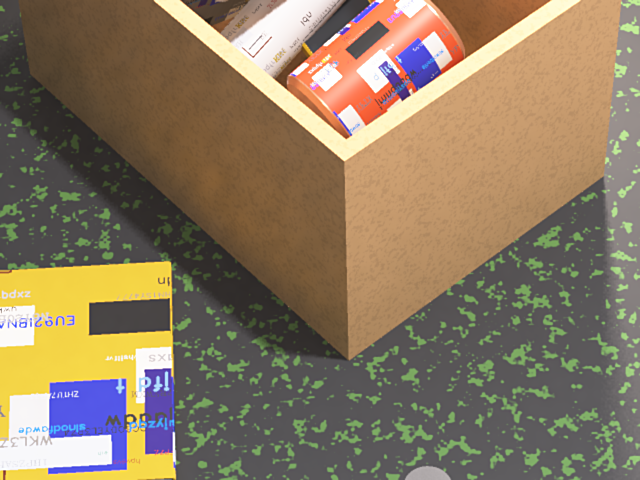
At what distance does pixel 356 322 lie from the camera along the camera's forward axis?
1.807m

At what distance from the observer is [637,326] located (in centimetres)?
184.8

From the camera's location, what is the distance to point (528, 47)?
1740mm

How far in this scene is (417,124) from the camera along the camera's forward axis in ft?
5.577

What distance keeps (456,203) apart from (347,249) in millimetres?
108

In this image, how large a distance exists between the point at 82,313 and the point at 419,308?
24.6 centimetres

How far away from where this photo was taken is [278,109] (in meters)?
1.699

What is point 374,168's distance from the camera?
1696 millimetres

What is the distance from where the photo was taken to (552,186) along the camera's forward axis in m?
1.890

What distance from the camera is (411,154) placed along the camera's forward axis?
5.637 feet

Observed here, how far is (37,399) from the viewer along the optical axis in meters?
1.807

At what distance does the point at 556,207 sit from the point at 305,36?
22.8cm

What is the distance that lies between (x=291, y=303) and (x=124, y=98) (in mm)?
200

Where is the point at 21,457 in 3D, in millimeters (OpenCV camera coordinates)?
(-208, 152, 1776)

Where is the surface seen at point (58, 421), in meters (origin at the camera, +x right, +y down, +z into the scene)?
(-0.184, 0.128, 1.795)

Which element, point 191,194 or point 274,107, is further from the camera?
point 191,194

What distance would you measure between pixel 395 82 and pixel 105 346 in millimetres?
287

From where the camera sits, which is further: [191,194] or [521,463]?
[191,194]

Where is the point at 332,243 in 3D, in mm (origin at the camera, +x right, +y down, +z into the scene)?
(9, 2, 1747)

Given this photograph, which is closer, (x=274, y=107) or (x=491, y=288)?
(x=274, y=107)

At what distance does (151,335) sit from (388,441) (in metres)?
0.192
